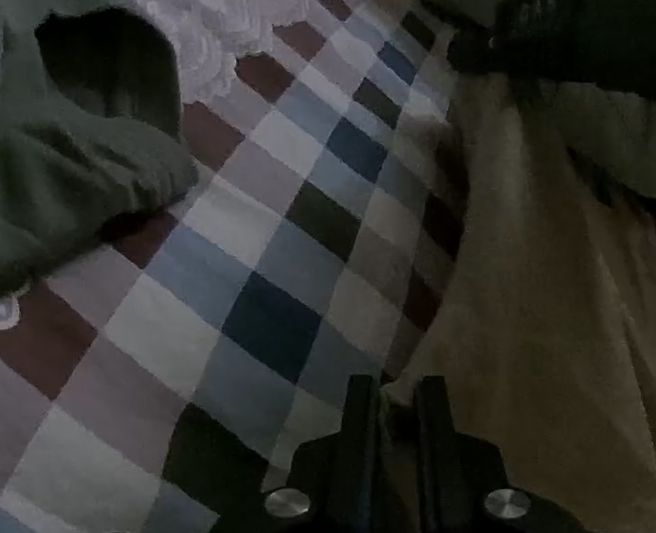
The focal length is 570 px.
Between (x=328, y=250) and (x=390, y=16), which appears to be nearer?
(x=328, y=250)

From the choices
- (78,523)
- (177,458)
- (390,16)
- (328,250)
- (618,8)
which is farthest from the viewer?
(390,16)

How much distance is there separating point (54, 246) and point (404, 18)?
0.272 m

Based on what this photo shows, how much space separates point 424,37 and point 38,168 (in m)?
0.271

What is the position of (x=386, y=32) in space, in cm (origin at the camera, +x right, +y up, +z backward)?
(3.1, 13.1, -29.7)

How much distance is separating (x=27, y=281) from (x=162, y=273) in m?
0.038

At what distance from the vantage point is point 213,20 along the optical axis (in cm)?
21.1

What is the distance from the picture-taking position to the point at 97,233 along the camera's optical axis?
0.133 metres

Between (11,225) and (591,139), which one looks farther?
(591,139)

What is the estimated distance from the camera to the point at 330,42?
0.257 metres

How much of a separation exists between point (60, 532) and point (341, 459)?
0.175 ft

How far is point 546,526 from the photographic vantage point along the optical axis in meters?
0.072

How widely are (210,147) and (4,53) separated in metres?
0.080

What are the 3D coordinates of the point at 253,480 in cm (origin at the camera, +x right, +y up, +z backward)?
(-1.8, -4.9, -12.2)

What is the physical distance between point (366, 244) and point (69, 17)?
0.409ft

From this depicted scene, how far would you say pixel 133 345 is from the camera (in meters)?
0.122

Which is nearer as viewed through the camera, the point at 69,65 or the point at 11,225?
the point at 11,225

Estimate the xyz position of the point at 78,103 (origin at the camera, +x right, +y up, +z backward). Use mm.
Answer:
(-72, 45, -144)

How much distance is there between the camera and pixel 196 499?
10.9cm

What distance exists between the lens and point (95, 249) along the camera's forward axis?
0.131 m

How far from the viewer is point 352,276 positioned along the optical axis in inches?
7.24

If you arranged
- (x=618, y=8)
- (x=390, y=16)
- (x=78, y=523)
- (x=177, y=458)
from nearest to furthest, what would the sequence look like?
(x=78, y=523) < (x=177, y=458) < (x=618, y=8) < (x=390, y=16)

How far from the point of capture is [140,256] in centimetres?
14.0
